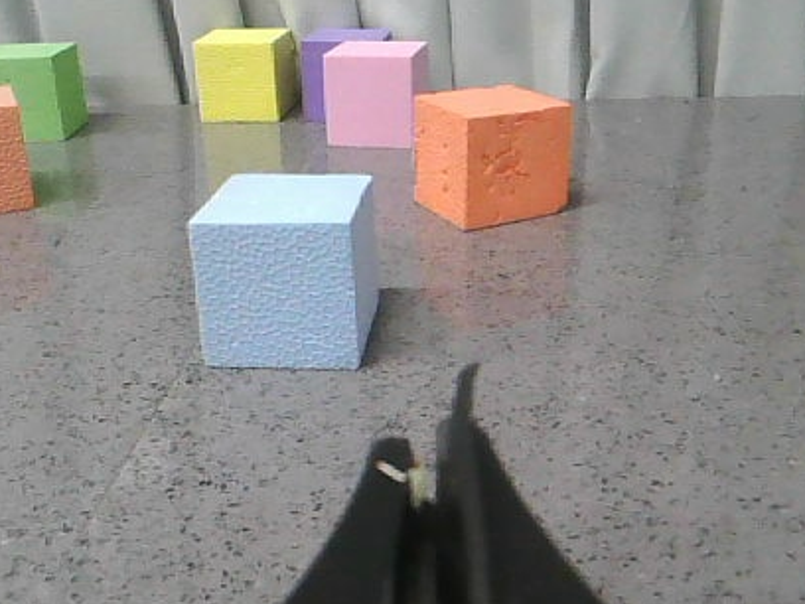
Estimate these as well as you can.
**i need the depth for the blue block near (x=287, y=279)
(in cm) Number only.**
35.3

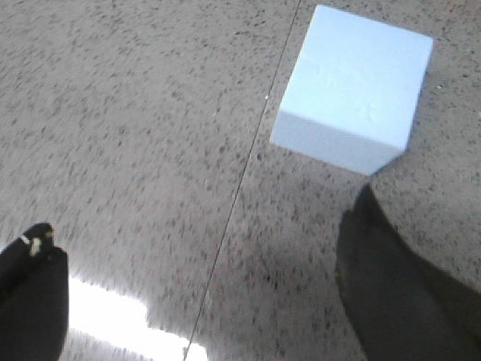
**i need the depth for the resting blue block near (x=347, y=108)
(in cm) Number only.**
21.6

